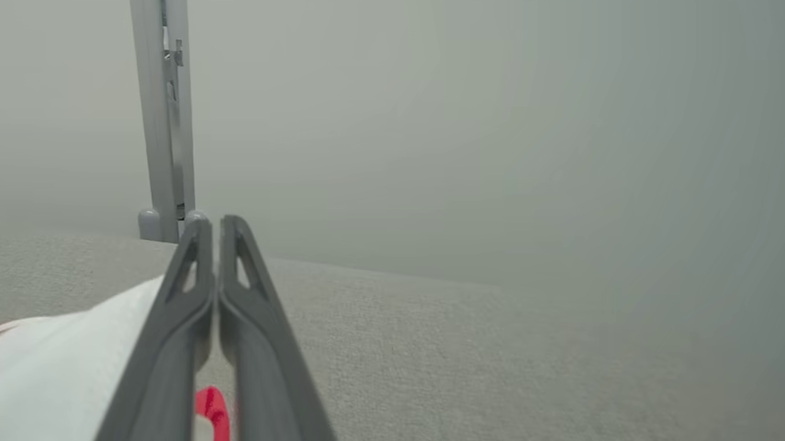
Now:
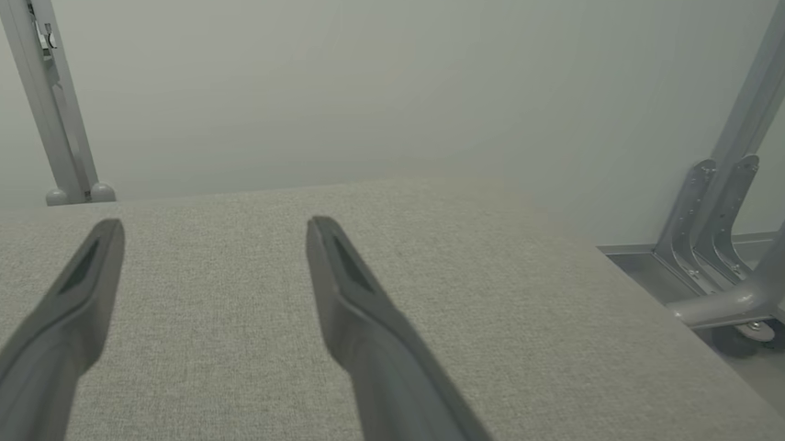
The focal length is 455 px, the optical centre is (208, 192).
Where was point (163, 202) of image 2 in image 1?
[280, 271]
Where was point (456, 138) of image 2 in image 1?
[625, 241]
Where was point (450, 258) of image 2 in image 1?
out of view
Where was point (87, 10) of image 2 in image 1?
[221, 29]
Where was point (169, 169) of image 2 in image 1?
[271, 209]
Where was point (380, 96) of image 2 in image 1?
[541, 176]
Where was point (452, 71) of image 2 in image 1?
[639, 163]
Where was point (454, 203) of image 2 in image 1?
[661, 358]
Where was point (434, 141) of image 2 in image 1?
[596, 239]
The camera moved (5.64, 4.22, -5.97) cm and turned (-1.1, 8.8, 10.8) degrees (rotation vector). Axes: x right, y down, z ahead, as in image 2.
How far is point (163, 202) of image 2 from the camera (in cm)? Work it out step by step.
In image 1: (280, 271)
Lens distortion: small
Corrected for the turn = (280, 271) rotated by (1.1, -8.8, -10.8) degrees = (222, 253)
Parallax in x = 222 - 163 = 59 px
Pixels from centre = 222 - 208 = 14 px
Depth = (focal length * move right - pixels from centre * move ahead) / parallax = (455 * 5.64 - 14 * (-5.97)) / 59 = (2566.2 - (-83.58)) / 59 = 2649.78 / 59 = 44.9 cm
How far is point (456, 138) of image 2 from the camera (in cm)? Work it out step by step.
In image 1: (625, 241)
Lens distortion: too large to triangulate
Depth by eye ~ 68.2 cm
